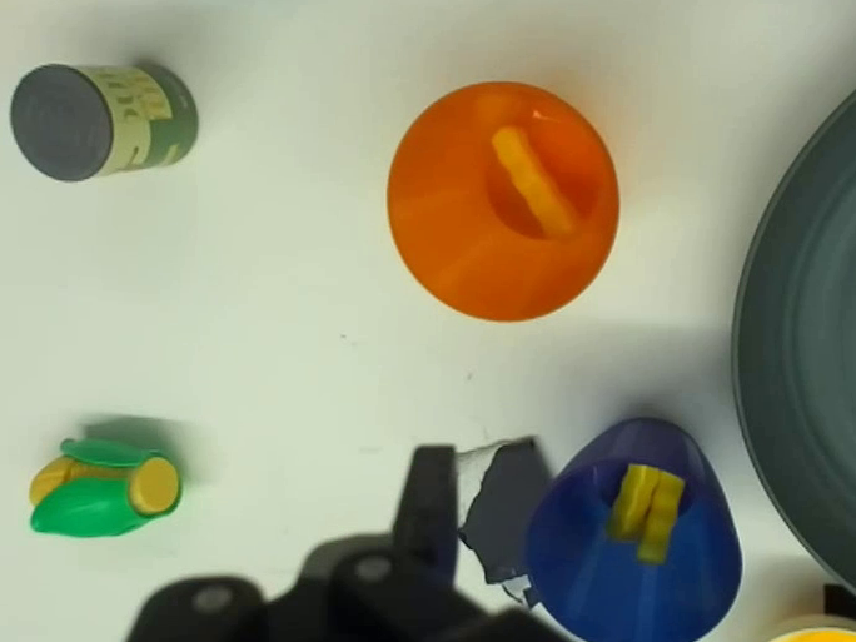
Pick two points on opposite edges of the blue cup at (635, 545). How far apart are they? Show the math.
Physical size ≈ 8.2 cm
Endpoints: (569, 462), (706, 633)
Size in pixels = √((706 − 569)² + (633 − 462)²) = 219 px
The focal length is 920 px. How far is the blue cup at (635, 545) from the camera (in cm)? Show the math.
Distance from the camera = focal length × physical size / size in pixels = 920 × 8.2 / 219 = 34.4 cm
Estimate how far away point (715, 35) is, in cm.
34.7
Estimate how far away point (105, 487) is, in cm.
42.0
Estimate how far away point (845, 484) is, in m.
0.374
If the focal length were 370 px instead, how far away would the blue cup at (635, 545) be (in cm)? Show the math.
Distance from the camera = focal length × physical size / size in pixels = 370 × 8.2 / 219 = 13.9 cm
